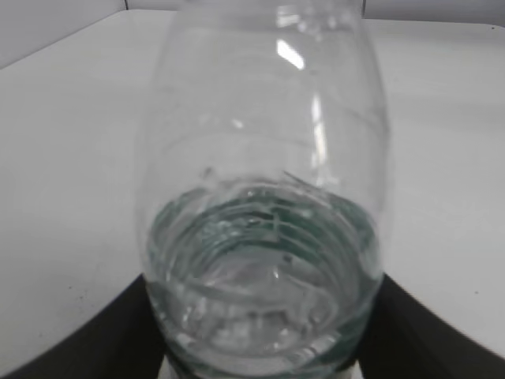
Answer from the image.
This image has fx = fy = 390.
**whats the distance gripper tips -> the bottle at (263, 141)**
201 millimetres

